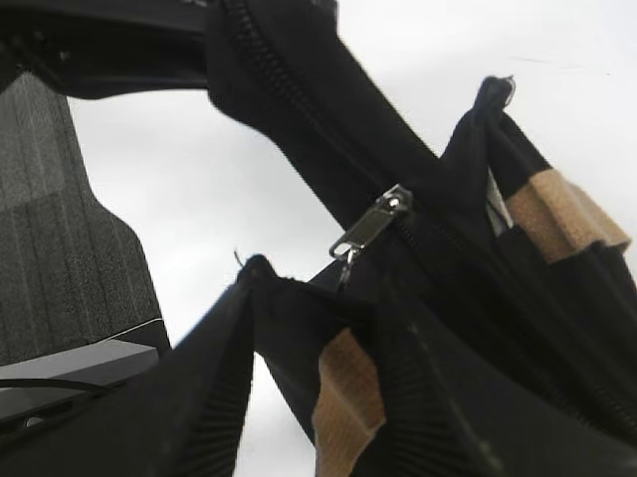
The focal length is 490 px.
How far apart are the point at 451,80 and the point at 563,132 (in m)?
0.085

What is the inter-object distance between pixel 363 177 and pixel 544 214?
0.070m

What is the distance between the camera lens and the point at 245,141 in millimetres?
381

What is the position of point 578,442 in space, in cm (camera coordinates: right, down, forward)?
(3.2, 2.7, 6.1)

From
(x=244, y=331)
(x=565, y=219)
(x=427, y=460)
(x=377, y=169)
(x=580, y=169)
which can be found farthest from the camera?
(x=580, y=169)

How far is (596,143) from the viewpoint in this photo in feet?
1.086

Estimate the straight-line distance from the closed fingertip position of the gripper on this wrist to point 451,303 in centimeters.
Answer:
4.9

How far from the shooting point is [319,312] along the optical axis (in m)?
0.135

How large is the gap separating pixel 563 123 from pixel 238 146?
0.235m

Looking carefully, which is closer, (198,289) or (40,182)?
(198,289)

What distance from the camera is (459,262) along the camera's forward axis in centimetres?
14.6

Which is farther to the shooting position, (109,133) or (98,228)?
(98,228)

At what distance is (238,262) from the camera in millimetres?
354

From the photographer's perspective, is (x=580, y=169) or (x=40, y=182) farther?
(x=40, y=182)

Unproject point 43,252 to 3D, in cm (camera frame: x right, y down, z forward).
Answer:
(-67.1, 7.8, 119.1)

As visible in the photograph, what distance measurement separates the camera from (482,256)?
0.144m

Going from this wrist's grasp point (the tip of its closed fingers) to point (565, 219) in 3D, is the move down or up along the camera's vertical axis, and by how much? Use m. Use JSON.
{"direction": "up", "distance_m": 0.026}

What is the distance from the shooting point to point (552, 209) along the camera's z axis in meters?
0.160

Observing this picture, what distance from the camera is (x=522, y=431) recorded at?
0.063m

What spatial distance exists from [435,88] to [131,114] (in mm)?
243

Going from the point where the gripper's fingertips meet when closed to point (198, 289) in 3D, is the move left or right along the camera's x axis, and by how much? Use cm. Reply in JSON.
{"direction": "left", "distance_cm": 8.7}

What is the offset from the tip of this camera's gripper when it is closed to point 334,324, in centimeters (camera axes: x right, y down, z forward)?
(0.5, 0.3, 1.4)

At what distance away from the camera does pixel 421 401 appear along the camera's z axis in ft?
0.273

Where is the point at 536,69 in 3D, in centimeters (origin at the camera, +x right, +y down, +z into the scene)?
(15.5, -10.9, 35.4)

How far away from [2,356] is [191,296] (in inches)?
40.31

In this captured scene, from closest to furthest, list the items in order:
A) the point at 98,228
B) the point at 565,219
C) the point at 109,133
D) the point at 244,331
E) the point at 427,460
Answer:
the point at 427,460 → the point at 244,331 → the point at 565,219 → the point at 109,133 → the point at 98,228
